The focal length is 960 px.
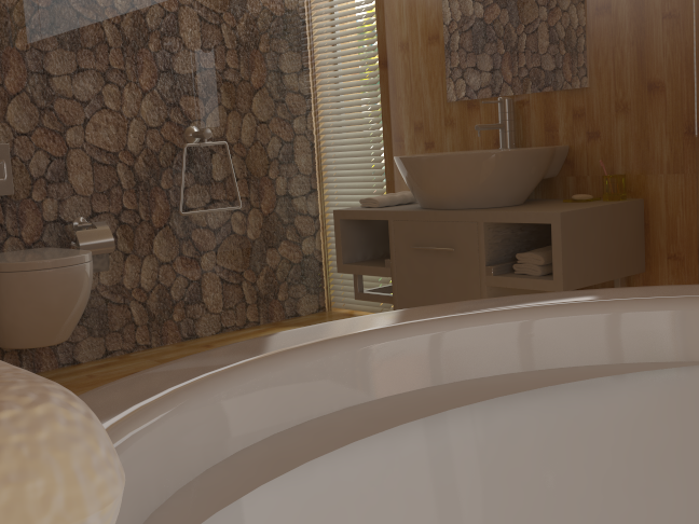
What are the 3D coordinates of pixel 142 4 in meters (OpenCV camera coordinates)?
(-0.88, -1.10, 4.07)

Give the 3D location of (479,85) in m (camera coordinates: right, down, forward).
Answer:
(0.53, -0.73, 3.97)

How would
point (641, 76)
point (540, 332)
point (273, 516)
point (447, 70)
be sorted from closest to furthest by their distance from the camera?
point (273, 516) < point (540, 332) < point (641, 76) < point (447, 70)

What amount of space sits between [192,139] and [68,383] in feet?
4.05

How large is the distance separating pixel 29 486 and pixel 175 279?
13.1ft

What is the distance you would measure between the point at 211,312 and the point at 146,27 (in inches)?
51.1

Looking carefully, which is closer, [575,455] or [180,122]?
[575,455]

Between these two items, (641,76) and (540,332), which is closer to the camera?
(540,332)

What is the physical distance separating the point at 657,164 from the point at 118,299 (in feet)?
7.32

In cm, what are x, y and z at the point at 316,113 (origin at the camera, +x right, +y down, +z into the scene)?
(-16, -74, 475)

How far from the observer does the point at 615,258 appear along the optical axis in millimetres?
3385

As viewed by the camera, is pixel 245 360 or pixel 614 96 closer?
pixel 245 360

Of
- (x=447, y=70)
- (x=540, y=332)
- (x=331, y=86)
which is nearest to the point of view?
(x=540, y=332)

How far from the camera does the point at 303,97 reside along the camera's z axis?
469cm

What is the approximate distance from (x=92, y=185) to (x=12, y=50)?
2.04 feet

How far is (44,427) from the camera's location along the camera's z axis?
0.32 metres

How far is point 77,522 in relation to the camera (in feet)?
1.03

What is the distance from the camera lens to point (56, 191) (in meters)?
3.85

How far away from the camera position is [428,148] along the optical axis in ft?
13.9

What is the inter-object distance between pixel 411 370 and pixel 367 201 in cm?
322

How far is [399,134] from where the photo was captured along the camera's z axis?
4354 millimetres

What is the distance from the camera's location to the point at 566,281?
3.20 meters

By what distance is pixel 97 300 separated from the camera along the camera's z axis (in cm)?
400
